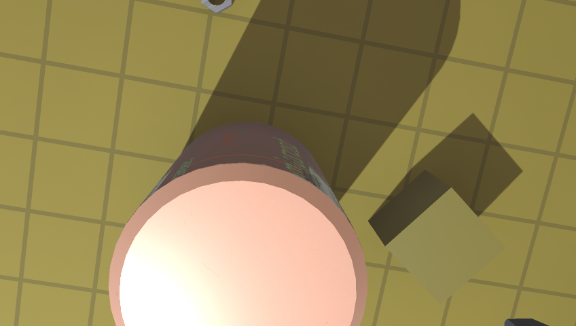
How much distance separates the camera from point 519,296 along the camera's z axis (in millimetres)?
279

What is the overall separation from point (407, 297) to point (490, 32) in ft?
0.438

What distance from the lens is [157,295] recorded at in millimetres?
152

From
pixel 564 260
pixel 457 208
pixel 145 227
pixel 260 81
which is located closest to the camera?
pixel 145 227

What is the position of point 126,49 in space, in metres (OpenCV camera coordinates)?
(-0.072, -0.051, 0.246)

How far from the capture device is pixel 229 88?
252 mm

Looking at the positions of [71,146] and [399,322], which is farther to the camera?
[399,322]

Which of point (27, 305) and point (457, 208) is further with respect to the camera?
point (27, 305)

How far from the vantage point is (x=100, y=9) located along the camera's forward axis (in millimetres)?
242

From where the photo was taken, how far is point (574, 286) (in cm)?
28.0

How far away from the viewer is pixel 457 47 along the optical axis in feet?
0.833

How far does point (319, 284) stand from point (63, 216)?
0.509 ft

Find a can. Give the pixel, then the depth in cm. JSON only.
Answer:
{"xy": [240, 240], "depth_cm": 15.1}

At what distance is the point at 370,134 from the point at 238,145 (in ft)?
0.315

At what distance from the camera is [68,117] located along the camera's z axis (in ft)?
0.821

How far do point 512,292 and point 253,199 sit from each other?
187 millimetres

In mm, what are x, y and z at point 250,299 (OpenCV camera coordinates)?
(-10, 38, 154)

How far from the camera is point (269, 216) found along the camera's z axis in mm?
150
